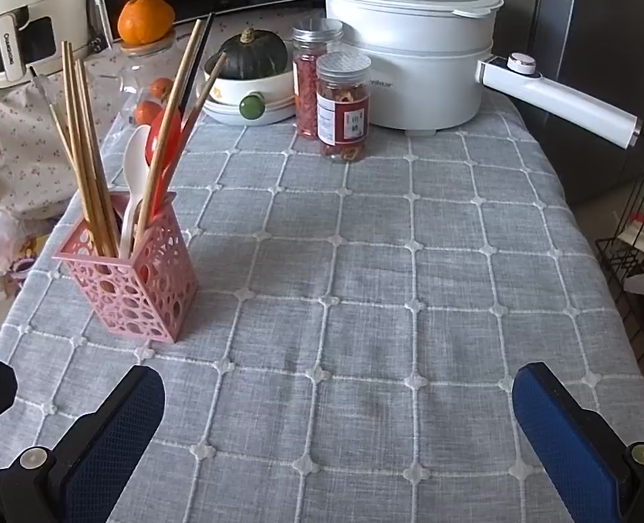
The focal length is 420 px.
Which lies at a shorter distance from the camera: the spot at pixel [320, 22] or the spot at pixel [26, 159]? spot at pixel [320, 22]
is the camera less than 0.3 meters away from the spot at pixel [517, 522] yes
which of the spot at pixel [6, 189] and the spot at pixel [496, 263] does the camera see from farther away spot at pixel [6, 189]
